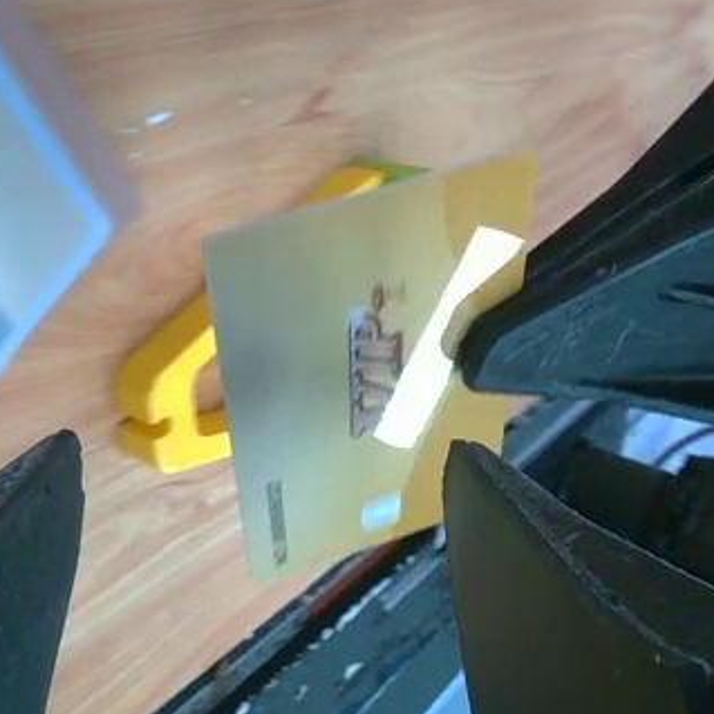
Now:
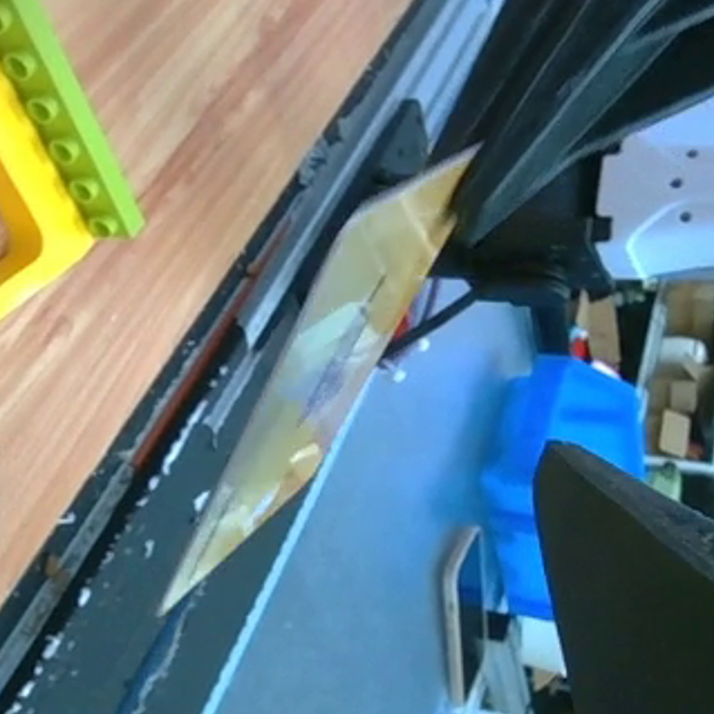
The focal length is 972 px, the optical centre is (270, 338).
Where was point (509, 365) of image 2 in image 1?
hidden
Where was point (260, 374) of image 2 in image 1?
[433, 577]
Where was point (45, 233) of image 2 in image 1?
hidden
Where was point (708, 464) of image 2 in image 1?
out of view
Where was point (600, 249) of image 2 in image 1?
out of view
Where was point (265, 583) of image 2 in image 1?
out of view
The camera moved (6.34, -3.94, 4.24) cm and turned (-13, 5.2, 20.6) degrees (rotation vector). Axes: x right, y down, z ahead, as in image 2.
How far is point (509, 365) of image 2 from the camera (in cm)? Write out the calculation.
Match in image 1: hidden, so can't triangulate
Estimated depth ≈ 91.0 cm
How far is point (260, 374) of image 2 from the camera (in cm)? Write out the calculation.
Match in image 1: (433, 577)
Lens distortion: small
Corrected for the turn = (433, 577) rotated by (13, -5.2, -20.6) degrees = (374, 301)
Parallax in x = 374 - 260 = 114 px
Pixels from centre = 374 - 270 = 104 px
Depth = (focal length · move right - pixels from centre · move ahead) / parallax = (972 · 6.34 - 104 · 4.24) / 114 = (6162.48 - 440.96) / 114 = 5721.52 / 114 = 50.2 cm
